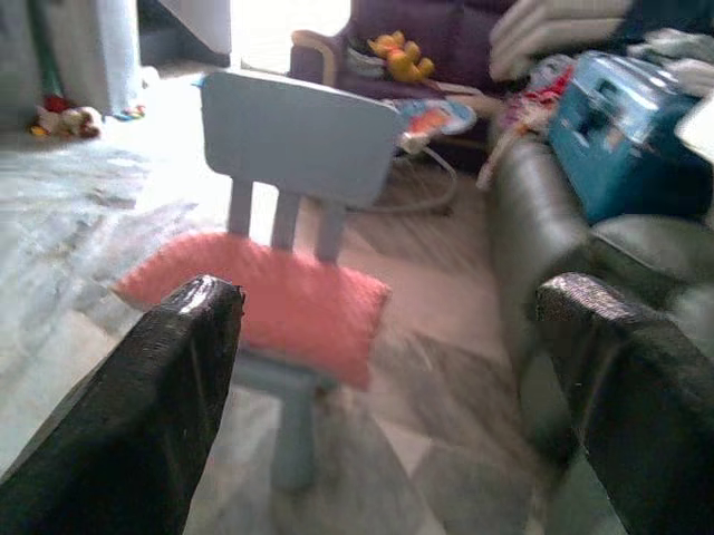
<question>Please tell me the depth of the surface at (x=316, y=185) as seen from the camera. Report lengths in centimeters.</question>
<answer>About 81.3 cm</answer>
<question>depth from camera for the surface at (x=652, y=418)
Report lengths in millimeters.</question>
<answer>About 68 mm</answer>
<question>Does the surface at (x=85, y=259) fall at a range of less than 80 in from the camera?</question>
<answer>Yes</answer>
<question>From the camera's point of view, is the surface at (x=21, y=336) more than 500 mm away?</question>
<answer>Yes</answer>
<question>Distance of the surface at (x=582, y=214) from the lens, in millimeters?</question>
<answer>About 940 mm</answer>
